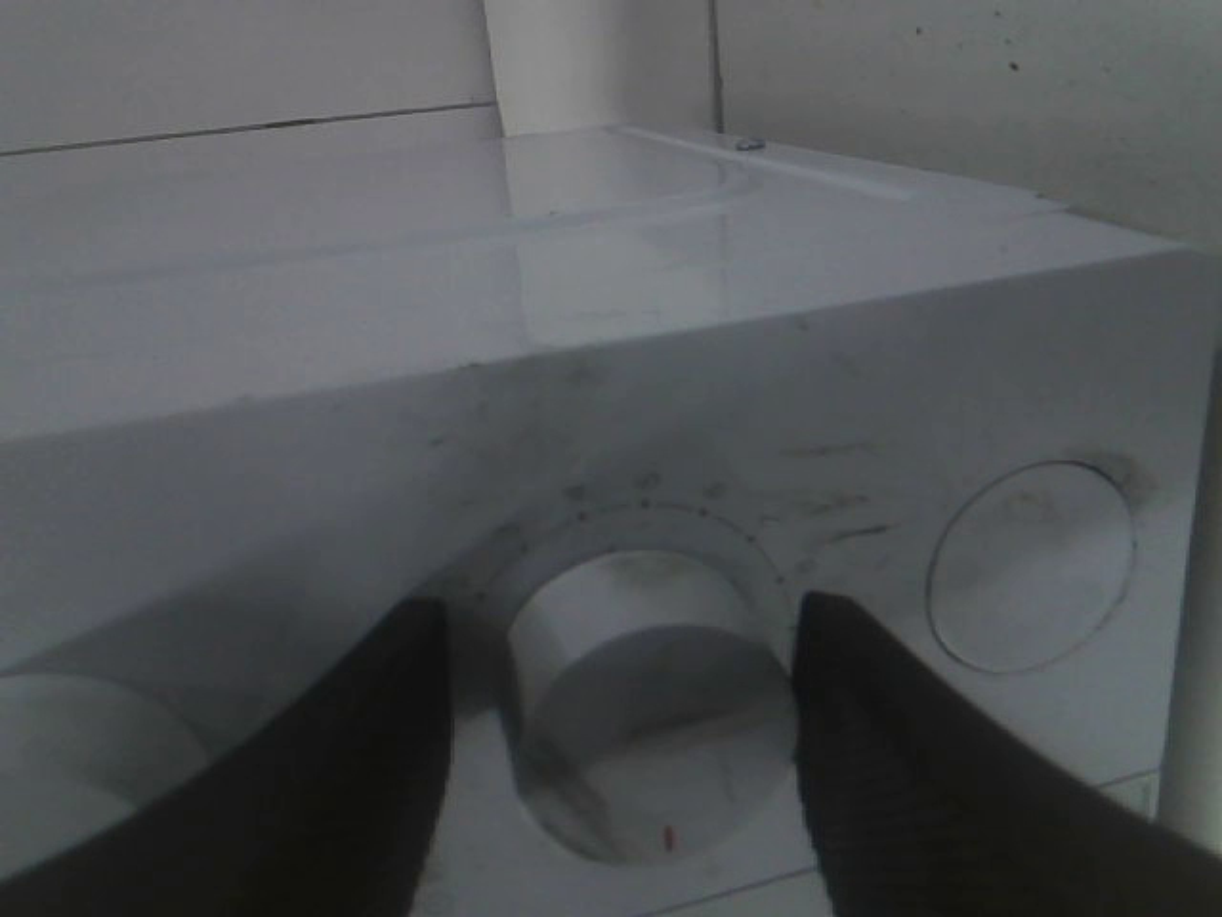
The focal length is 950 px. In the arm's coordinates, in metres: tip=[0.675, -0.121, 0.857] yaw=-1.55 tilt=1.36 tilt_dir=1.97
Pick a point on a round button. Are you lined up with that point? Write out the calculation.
Round button: pixel (1033, 562)
Where the gripper would land if lowered straight down: (612, 669)
Error right in the image ≈ -0.010 m, ignoring height (the point only appears right of the landing spot because of the viewpoint)
Error up in the image ≈ -0.008 m, ignoring height (the point only appears above the landing spot because of the viewpoint)
Image right, in the arm's axes = (cos(yaw), sin(yaw)) = (cos(-1.55), sin(-1.55)) = (0.021, -1.000)
Image up, in the arm's axes = (-sin(yaw), cos(yaw)) = (1.000, 0.021)
Move = error right × image right + error up × image up = -0.010 × (0.021, -1.000) + (-0.008) × (1.000, 0.021) = (-0.008, 0.010) m
Target = tip + move = (0.675, -0.121) + (-0.008, 0.010) = (0.667, -0.111) m
Length of the move = √((-0.008)² + 0.010²) = 0.013 m
Lined up (within 0.02 m)? 0.013 < 0.02, so yes
